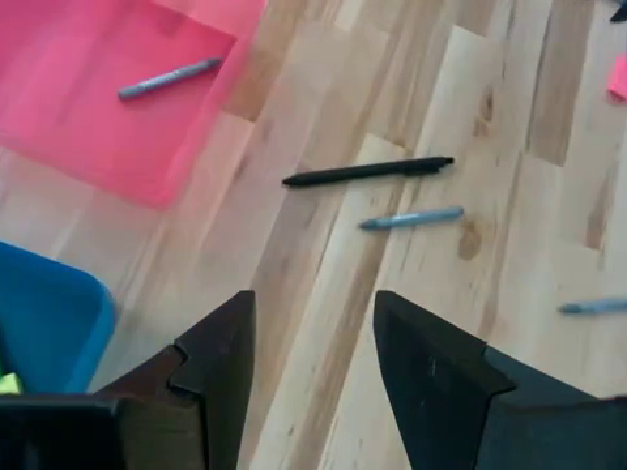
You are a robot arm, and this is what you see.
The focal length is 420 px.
The camera sees the spot at pixel <63, 385> at a depth of 26.7 centimetres.
In this image, the depth of the spot at pixel <311, 340> is roughly 30.9 centimetres.
The spot at pixel <348, 274> lies at roughly 32.7 centimetres from the camera.
